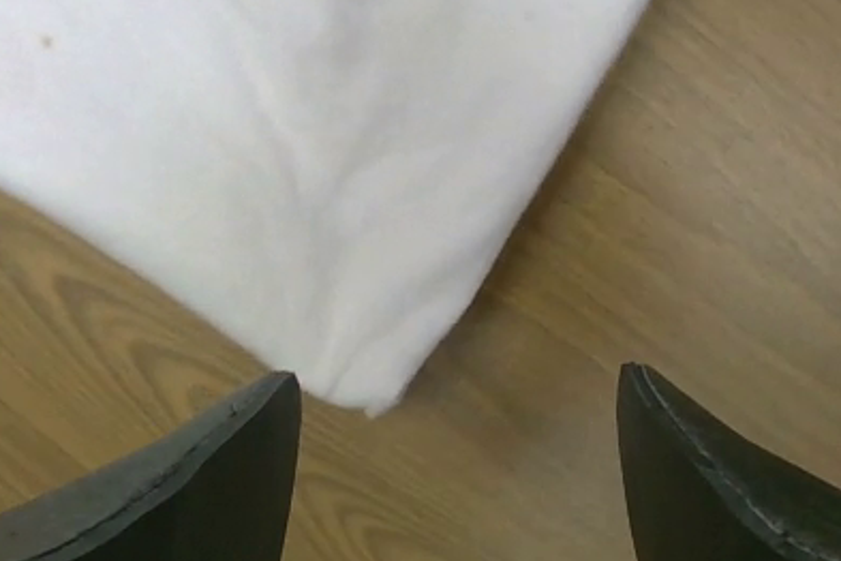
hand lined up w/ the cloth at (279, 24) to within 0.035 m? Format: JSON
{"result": false}
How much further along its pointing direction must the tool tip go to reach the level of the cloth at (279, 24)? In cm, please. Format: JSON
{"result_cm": 10.2}
